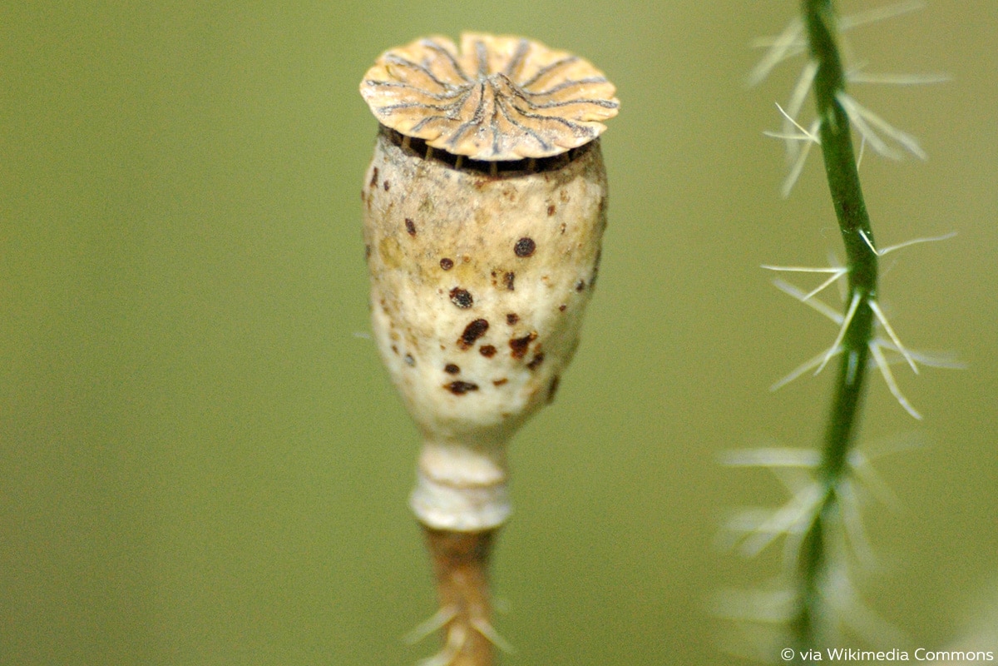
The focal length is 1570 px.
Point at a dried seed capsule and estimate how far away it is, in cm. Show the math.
Pixel: (484, 245)
Edges: (460, 529), (496, 37)
Size in pixels = sqrt((496 - 460)**2 + (529 - 37)**2) = 493 px
Actual size ~ 1.9 cm
Depth = focal length * actual size / size in pixels = 1570 * 1.9 / 493 = 6.1 cm
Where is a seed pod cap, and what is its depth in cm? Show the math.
Pixel: (490, 96)
Edges: (360, 84), (618, 106)
Size in pixels = sqrt((618 - 360)**2 + (106 - 84)**2) = 259 px
Actual size ~ 1.0 cm
Depth = focal length * actual size / size in pixels = 1570 * 1.0 / 259 = 6.1 cm
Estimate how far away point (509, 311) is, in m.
0.060
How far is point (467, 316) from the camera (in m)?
0.060
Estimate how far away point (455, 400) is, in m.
0.063
